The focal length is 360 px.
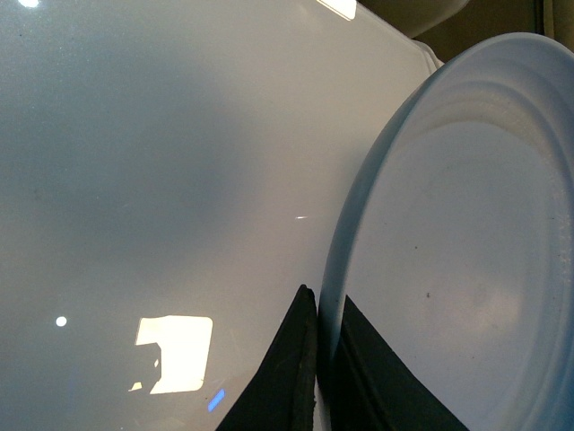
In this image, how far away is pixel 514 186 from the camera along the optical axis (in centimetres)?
16.1

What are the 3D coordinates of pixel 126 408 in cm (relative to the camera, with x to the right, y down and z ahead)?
(-13.0, 15.2, 28.7)

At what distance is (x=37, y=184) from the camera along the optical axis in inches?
10.61

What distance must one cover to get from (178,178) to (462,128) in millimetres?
259

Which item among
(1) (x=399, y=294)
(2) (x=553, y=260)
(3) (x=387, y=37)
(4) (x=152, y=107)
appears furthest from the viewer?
(3) (x=387, y=37)

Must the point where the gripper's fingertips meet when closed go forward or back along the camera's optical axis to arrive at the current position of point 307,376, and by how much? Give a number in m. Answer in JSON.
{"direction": "back", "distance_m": 0.034}

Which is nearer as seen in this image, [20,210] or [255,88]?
[20,210]

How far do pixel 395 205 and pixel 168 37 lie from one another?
31.9 centimetres

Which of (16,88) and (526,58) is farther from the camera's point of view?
(16,88)

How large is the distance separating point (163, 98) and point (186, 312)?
0.201 m

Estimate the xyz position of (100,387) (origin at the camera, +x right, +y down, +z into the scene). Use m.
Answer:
(-0.147, 0.131, 0.279)

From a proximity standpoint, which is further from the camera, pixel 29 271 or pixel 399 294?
pixel 29 271

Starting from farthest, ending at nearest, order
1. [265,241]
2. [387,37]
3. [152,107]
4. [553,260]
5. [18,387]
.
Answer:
[387,37] > [265,241] > [152,107] > [18,387] > [553,260]

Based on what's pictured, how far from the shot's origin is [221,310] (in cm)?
34.3

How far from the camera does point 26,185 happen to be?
10.47 inches

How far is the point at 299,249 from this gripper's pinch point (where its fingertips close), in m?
0.302

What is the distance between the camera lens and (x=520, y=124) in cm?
15.5

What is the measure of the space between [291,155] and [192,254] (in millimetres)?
162

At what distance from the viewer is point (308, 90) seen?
437 mm

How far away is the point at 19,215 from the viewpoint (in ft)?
0.856

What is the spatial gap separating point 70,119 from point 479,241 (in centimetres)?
30.6

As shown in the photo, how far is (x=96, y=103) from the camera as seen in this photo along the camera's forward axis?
30.1 centimetres

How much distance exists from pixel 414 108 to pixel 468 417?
0.137 metres

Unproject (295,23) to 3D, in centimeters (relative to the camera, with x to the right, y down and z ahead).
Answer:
(1.1, -24.2, 43.7)

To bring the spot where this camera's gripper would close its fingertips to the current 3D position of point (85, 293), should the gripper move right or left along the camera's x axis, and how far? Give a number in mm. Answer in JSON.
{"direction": "left", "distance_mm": 167}

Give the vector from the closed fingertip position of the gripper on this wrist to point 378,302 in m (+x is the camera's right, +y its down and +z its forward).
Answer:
(0.022, 0.007, 0.021)

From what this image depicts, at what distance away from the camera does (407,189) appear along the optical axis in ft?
0.416
